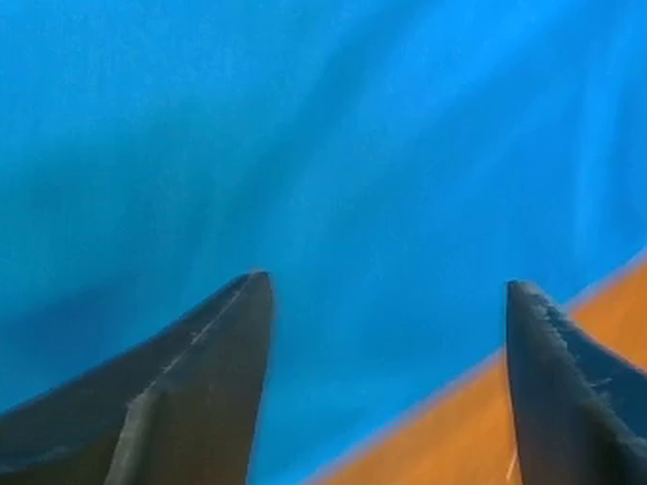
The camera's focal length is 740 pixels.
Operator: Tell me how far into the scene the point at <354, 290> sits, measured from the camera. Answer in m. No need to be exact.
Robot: It's 0.23 m away.
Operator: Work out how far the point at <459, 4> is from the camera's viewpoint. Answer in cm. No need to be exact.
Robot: The depth is 23 cm.
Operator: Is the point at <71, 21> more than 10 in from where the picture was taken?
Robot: no
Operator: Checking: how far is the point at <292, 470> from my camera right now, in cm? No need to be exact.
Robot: Its depth is about 23 cm.
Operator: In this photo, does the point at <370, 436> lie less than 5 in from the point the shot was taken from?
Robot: no
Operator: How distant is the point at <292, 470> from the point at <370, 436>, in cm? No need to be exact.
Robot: Estimated: 3 cm.
